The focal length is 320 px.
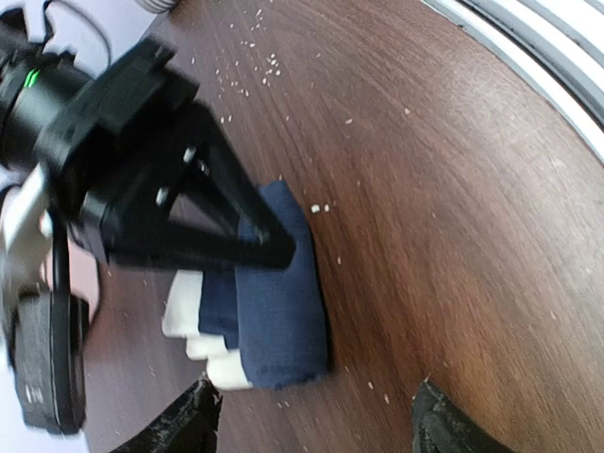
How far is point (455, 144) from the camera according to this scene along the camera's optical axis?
129mm

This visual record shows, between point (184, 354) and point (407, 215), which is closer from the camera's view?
point (407, 215)

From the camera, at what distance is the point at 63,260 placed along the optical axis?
0.356ft

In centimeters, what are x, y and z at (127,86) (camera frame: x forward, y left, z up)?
(9.1, 6.4, 5.2)

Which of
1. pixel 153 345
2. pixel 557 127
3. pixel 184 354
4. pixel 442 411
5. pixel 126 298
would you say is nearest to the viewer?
pixel 442 411

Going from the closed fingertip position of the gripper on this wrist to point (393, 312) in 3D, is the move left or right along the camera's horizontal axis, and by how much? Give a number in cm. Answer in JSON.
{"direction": "right", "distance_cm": 3.5}

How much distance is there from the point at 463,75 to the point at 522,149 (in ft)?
0.160

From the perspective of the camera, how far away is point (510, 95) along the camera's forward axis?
115mm

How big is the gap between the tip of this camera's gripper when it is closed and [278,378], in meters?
0.031

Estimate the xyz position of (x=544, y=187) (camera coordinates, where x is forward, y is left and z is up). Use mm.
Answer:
(103, -94, 20)

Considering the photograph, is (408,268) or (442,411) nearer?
(442,411)

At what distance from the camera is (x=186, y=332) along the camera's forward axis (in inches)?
6.78

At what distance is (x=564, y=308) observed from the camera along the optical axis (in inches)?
3.61

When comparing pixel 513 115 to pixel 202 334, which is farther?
pixel 202 334

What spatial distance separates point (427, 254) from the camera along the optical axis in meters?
0.129

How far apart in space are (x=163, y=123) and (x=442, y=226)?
121 millimetres

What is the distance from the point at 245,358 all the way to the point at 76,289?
13.90 inches

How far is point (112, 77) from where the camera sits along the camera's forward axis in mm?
88

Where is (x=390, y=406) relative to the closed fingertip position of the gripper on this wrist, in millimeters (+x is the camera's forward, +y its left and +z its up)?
(32, -35, -23)

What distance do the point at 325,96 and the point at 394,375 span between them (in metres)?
0.157

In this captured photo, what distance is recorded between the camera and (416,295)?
0.423 feet

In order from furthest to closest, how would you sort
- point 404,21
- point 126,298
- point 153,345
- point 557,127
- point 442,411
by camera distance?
point 126,298 → point 153,345 → point 404,21 → point 557,127 → point 442,411

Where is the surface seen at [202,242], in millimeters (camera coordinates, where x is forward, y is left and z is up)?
(114, 40, -2)

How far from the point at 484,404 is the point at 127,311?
32.1 centimetres

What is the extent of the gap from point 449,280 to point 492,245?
0.023 metres

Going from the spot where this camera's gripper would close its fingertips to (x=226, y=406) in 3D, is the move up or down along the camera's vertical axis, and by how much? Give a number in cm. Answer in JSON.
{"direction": "down", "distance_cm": 5.8}

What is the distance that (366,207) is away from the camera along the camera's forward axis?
15.1 centimetres
